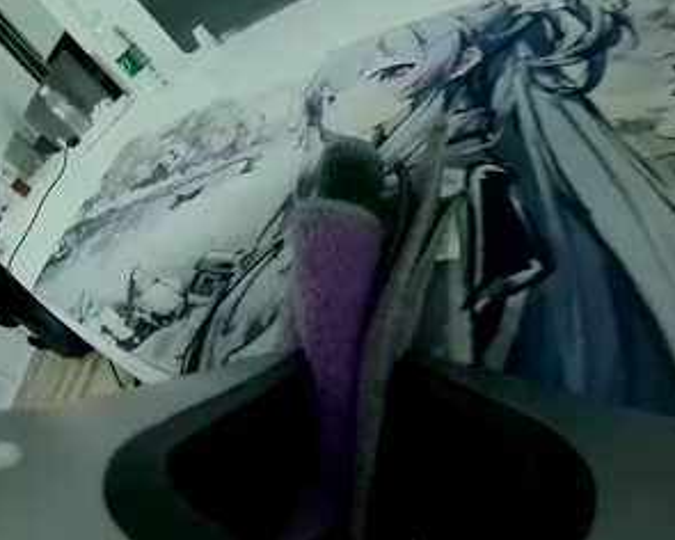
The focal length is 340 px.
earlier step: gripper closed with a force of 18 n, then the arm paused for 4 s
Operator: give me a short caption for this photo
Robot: gripper holding fuzzy purple fabric over an anime mat
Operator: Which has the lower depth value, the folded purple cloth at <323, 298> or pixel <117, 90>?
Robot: the folded purple cloth at <323, 298>
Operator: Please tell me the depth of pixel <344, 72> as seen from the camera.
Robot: 10.0 inches
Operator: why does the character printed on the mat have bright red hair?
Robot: the hair is actually pale bluish grey
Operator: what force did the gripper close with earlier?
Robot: 18 n
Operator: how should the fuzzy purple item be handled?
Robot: keep a gentle but steady grip on it, since it looks soft and could slip or bunch up.
